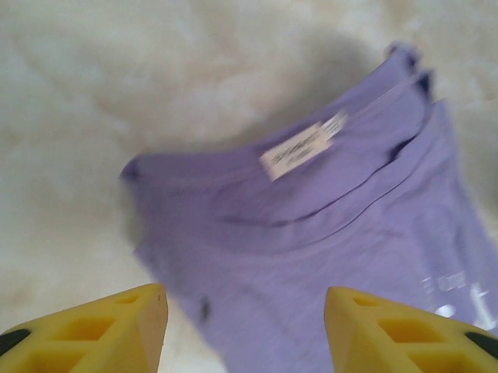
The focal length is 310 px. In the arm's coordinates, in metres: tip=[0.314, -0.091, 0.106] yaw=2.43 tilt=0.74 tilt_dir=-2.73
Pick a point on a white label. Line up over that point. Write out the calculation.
White label: at (288, 155)
Spot straight below the gripper: (187, 276)
Error right in the image ≈ 0.051 m
Error up in the image ≈ 0.071 m
Image right, in the arm's axes = (cos(yaw), sin(yaw)) = (cos(2.43), sin(2.43)) = (-0.757, 0.653)
Image up, in the arm's axes = (-sin(yaw), cos(yaw)) = (-0.653, -0.757)
Move = error right × image right + error up × image up = 0.051 × (-0.757, 0.653) + 0.071 × (-0.653, -0.757) = (-0.085, -0.020) m
Goal = tip + move = (0.314, -0.091) + (-0.085, -0.020) = (0.229, -0.111) m
Distance to move = √((-0.085)² + (-0.020)²) = 0.087 m
Lined up before moving (within 0.02 m)? 0.087 ≥ 0.02, so no
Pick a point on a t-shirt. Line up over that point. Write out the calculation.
T-shirt: at (267, 223)
Spot straight below the gripper: (187, 276)
Error right in the image ≈ 0.043 m
Error up in the image ≈ 0.032 m
Image right, in the arm's axes = (cos(yaw), sin(yaw)) = (cos(2.43), sin(2.43)) = (-0.757, 0.653)
Image up, in the arm's axes = (-sin(yaw), cos(yaw)) = (-0.653, -0.757)
Move = error right × image right + error up × image up = 0.043 × (-0.757, 0.653) + 0.032 × (-0.653, -0.757) = (-0.053, 0.004) m
Goal = tip + move = (0.314, -0.091) + (-0.053, 0.004) = (0.261, -0.087) m
Distance to move = √((-0.053)² + 0.004²) = 0.053 m
Lined up before moving (within 0.02 m)? 0.053 ≥ 0.02, so no
